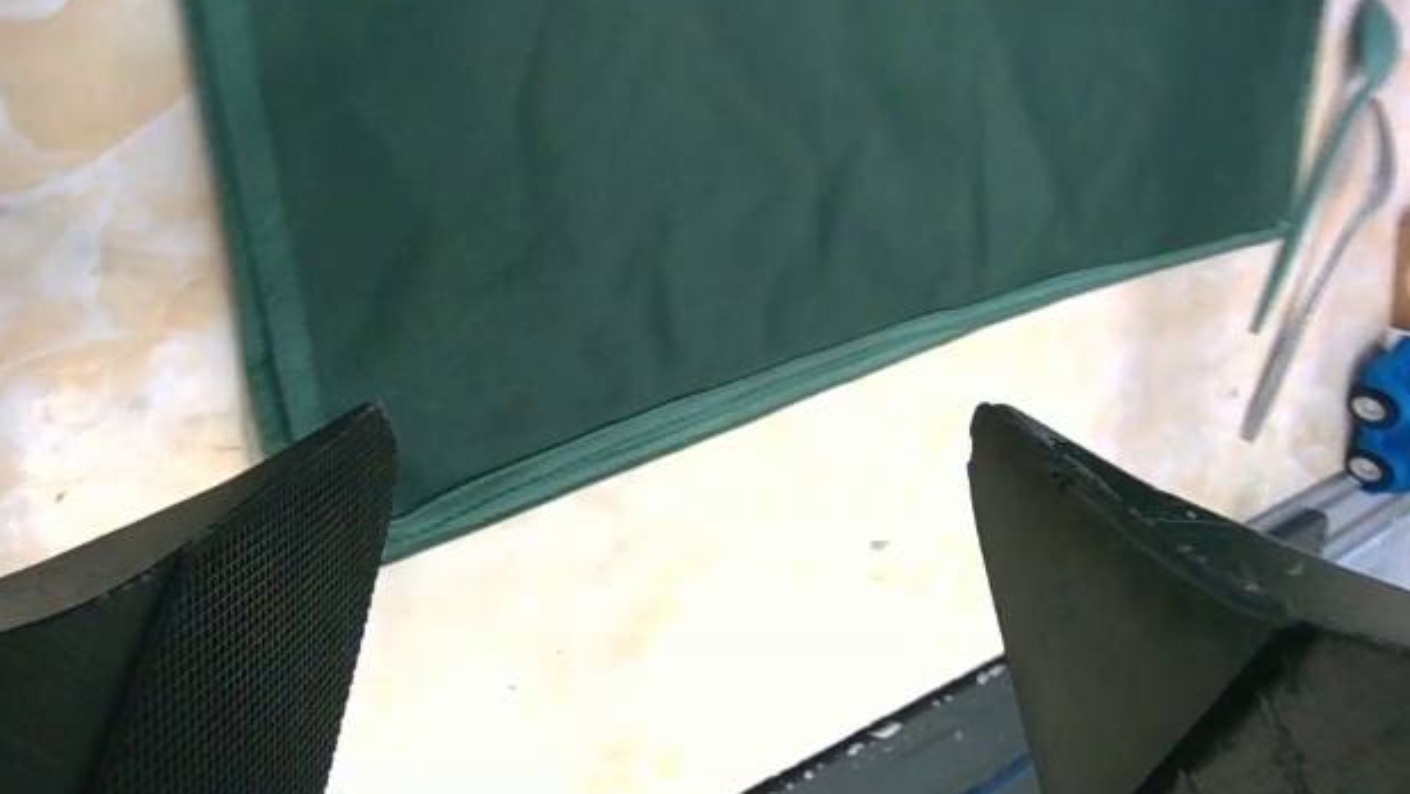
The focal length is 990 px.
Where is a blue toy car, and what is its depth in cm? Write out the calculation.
Position in the image: (1399, 407)
Edge pixels: (1397, 331), (1397, 493)
Apparent size = 493 - 331 = 162 px
Physical size ≈ 10.1 cm
Distance from the camera = focal length * physical size / apparent size = 990 * 10.1 / 162 = 61.7 cm
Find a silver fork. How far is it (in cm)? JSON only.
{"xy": [1292, 347], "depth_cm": 53.2}
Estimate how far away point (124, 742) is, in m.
0.076
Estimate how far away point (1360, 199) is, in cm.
54.0
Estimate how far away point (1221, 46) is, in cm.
41.4
